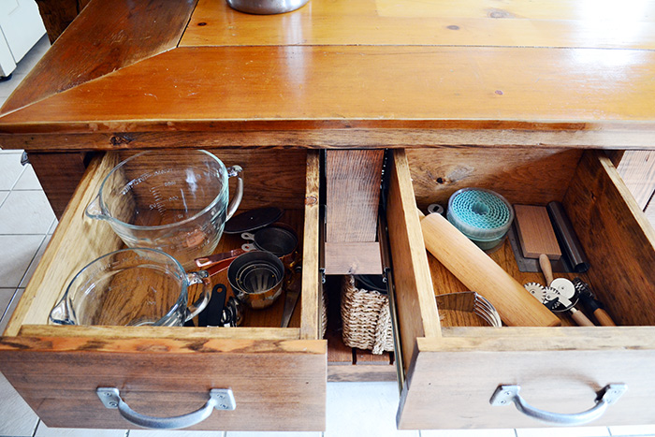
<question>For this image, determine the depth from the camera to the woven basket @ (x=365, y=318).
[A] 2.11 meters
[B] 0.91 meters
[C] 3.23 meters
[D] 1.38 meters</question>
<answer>[D] 1.38 meters</answer>
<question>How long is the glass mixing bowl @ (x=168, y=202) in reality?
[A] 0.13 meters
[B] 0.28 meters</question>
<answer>[B] 0.28 meters</answer>
